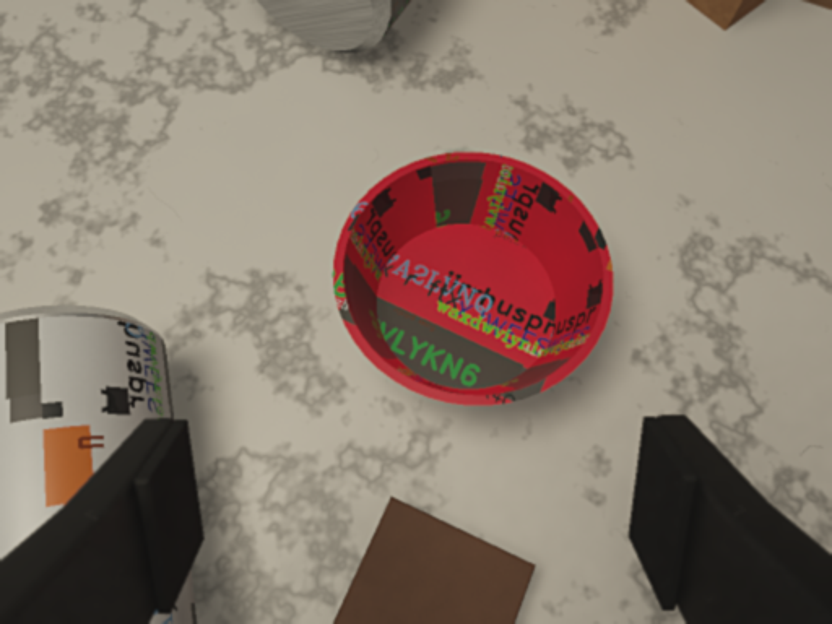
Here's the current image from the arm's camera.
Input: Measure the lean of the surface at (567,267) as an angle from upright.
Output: 19 degrees
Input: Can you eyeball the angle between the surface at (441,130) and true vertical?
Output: 90 degrees
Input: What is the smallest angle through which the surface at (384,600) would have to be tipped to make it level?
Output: 0 degrees
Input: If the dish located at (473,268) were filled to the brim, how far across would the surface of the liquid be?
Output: 2.8 inches
